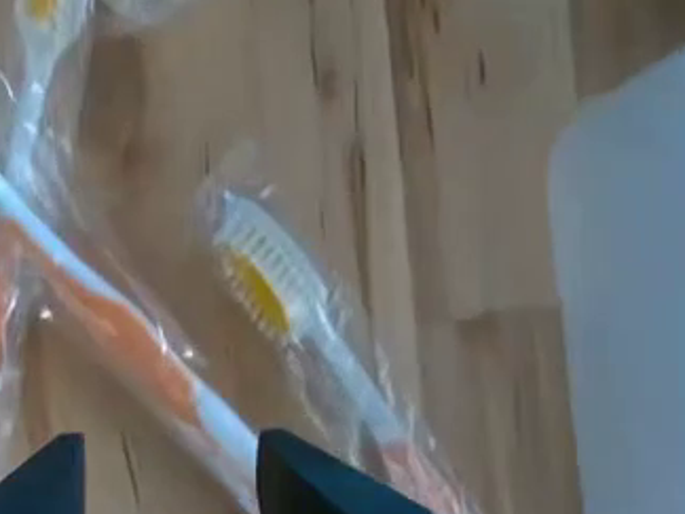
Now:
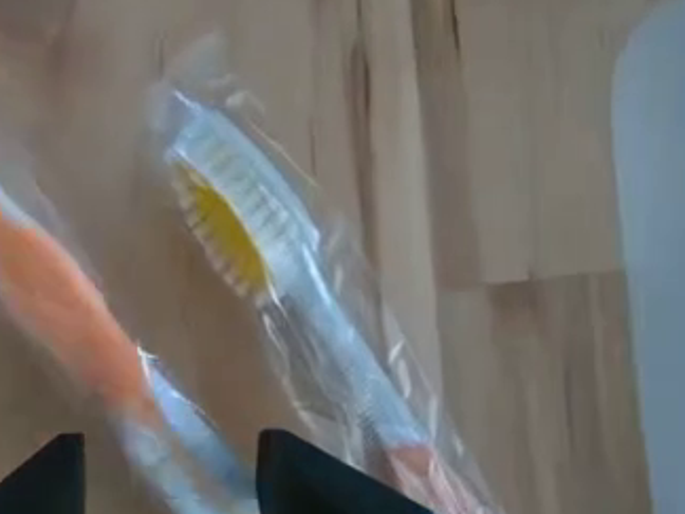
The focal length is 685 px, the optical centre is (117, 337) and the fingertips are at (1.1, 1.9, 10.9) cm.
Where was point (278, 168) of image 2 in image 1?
[297, 242]
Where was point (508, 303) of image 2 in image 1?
[471, 334]
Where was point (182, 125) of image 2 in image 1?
[228, 214]
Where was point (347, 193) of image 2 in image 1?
[348, 259]
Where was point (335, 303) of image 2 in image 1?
[339, 340]
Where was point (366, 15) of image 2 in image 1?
[362, 121]
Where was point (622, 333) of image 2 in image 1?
[559, 354]
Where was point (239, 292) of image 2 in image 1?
[269, 337]
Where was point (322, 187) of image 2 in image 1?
[329, 252]
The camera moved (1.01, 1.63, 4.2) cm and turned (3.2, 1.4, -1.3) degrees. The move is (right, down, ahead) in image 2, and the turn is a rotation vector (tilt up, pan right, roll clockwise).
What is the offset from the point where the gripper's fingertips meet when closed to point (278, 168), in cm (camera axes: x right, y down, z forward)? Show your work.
In image 1: (297, 242)
Lens distortion: small
Without the rotation = (297, 242) rotated by (-3.2, -1.4, 1.3) degrees = (280, 285)
Parallax in y = 285 - 168 = 117 px
Pixels from centre = 285 - 337 = -52 px
Depth = (focal length * move down - pixels from centre * move ahead) / parallax = (685 * 1.63 - (-52) * 4.2) / 117 = (1116.55 - (-218.4)) / 117 = 1334.95 / 117 = 11.4 cm
Right of the camera = (x - centre x) * depth / focal length = (278 - 117) * 11.4 / 685 = 2.7 cm
Down from the camera = (y - centre y) * depth / focal length = (168 - 337) * 11.4 / 685 = -2.8 cm
From the fingertips = (right, down, depth) - fingertips = (2.7, -2.8, 11.4) - (1.1, 1.9, 10.9) = (1.6, -4.7, 0.5) cm
Would closing now pinch that exact spot? no
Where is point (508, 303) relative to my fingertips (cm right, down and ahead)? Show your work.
In image 1: (471, 334)
Lens distortion: small
Without the rotation = (471, 334) rotated by (-3.2, -1.4, 1.3) degrees = (450, 380)
Parallax in y = 380 - 303 = 77 px
Pixels from centre = 380 - 337 = 43 px
Depth = (focal length * move down - pixels from centre * move ahead) / parallax = (685 * 1.63 - 43 * 4.2) / 77 = (1116.55 - 180.6) / 77 = 935.95 / 77 = 12.2 cm
Right of the camera = (x - centre x) * depth / focal length = (508 - 117) * 12.2 / 685 = 7.0 cm
Down from the camera = (y - centre y) * depth / focal length = (303 - 337) * 12.2 / 685 = -0.6 cm
From the fingertips = (right, down, depth) - fingertips = (7.0, -0.6, 12.2) - (1.1, 1.9, 10.9) = (5.9, -2.5, 1.3) cm
Would closing now pinch that exact spot? no
